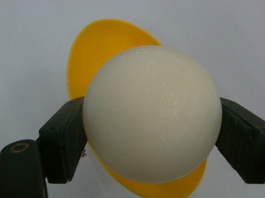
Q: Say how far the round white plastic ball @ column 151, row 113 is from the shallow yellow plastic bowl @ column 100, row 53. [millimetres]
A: It comes to 88 mm.
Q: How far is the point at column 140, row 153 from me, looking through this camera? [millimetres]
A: Roughly 70 mm.
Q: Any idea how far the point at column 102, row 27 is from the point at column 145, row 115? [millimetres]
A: Estimated: 91 mm.
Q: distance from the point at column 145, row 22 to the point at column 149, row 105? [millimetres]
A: Around 144 mm, point to point.
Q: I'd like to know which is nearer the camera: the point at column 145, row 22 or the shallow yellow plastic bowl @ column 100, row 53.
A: The shallow yellow plastic bowl @ column 100, row 53.
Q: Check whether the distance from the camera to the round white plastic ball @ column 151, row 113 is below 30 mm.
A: No
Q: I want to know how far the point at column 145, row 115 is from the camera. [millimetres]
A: Close to 70 mm.
